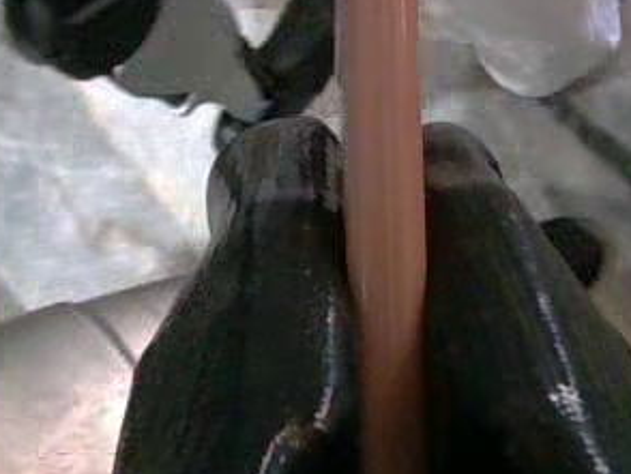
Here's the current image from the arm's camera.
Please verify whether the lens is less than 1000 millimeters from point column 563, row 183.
yes
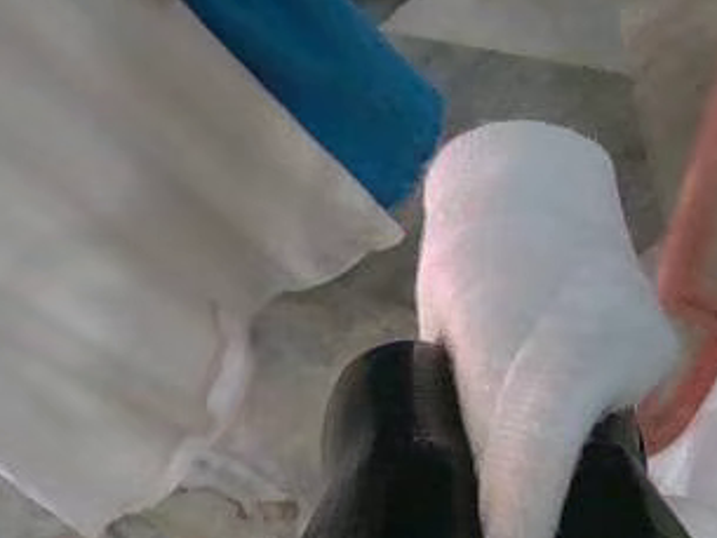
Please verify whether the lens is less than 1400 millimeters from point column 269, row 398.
yes
